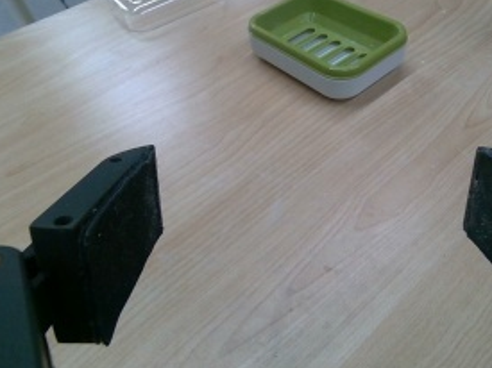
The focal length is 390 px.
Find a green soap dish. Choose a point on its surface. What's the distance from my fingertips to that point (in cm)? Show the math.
Where the fingertips would meet: pixel (308, 167), depth ≈ 11.2 cm
Green soap dish: pixel (328, 38), depth ≈ 37.8 cm
Ahead = object depth - fingertip depth = 37.8 - 11.2 = 26.6 cm
Right of the fingertips ≈ 4.3 cm
Down from the fingertips ≈ -12.2 cm
Straight-line distance = sqrt(ahead^2 + right^2 + down^2) = sqrt(26.6^2 + 4.3^2 + (-12.2)^2) = 29.6 cm
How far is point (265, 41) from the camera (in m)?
0.352
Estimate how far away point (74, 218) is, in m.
0.067
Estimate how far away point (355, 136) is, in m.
0.302
